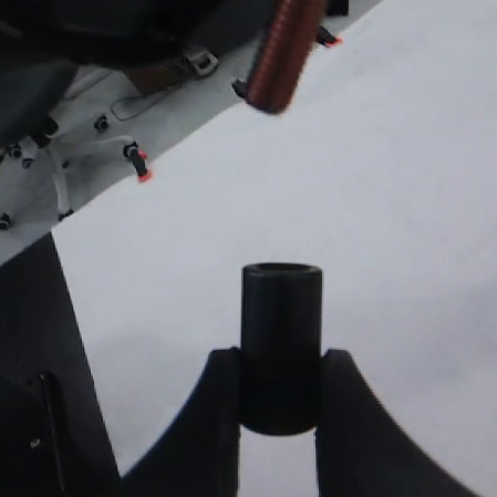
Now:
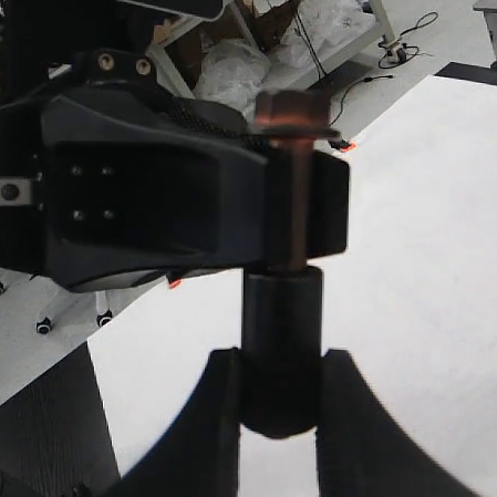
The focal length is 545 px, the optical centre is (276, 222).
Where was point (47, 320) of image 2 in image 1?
[5, 216]
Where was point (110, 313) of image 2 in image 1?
[71, 212]
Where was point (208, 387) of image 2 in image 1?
on the gripper
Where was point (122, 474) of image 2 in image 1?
[90, 362]
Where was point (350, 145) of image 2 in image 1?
[337, 40]
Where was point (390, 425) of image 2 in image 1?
on the gripper
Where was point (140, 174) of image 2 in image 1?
moved
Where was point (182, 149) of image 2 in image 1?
moved
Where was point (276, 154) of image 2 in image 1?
moved
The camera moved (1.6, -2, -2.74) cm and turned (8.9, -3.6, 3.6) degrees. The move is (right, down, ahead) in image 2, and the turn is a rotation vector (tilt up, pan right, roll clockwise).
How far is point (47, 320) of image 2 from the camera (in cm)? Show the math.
Same point in image 1: (5, 216)
Lens distortion: small
With the camera's turn undone = (5, 216) rotated by (-8.9, 3.6, -3.6) degrees = (46, 316)
Disparity in y = 316 - 320 = -4 px, too small to triangulate
Depth by eye ~ 248.9 cm
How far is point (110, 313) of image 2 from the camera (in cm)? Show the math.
Same point in image 1: (71, 212)
Lens distortion: small
With the camera's turn undone = (71, 212) rotated by (-8.9, 3.6, -3.6) degrees = (110, 308)
Disparity in y = 308 - 313 = -5 px, too small to triangulate
Depth by eye ~ 227.3 cm
